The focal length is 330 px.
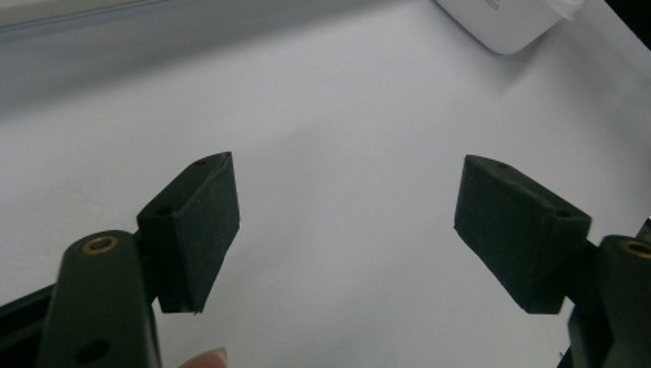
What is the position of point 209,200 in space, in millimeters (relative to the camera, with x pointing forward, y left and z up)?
(85, 29, -4)

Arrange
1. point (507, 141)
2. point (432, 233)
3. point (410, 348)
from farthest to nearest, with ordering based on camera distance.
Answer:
1. point (507, 141)
2. point (432, 233)
3. point (410, 348)

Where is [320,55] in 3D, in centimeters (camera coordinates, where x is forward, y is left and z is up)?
(22.2, 0.3, 8.5)

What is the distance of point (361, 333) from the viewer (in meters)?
0.164

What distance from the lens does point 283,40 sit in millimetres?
216

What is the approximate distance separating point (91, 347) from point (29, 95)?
15.9 cm

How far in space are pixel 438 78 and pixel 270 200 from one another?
16.5 cm

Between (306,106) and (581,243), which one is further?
(306,106)

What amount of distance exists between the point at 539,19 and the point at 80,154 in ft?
1.017

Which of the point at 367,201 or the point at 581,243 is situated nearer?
the point at 581,243

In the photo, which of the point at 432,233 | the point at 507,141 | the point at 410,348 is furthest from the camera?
the point at 507,141

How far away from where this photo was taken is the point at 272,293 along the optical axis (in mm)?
156

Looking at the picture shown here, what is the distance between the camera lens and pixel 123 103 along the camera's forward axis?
16.6cm

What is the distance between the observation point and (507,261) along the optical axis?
3.40 inches

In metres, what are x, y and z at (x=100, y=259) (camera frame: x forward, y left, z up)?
(0.065, 0.044, -0.015)

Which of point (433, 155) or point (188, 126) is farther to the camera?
point (433, 155)

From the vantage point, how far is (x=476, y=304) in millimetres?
193

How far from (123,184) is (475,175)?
14.7cm

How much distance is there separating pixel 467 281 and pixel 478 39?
20.8 cm

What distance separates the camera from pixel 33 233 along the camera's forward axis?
133mm

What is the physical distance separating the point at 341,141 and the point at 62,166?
14.0cm

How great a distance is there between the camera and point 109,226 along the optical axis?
0.144 m

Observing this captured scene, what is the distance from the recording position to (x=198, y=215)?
79 mm
